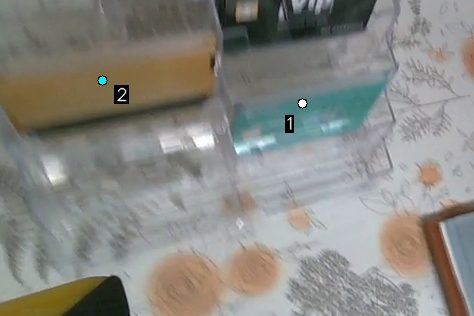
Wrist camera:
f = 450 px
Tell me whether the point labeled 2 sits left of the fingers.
yes
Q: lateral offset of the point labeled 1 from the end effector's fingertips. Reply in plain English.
About 0.1 cm to the left.
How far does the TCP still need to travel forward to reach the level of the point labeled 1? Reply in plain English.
Around 14.8 cm forward.
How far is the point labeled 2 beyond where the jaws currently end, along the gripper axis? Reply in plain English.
11.1 cm in the pointing direction.
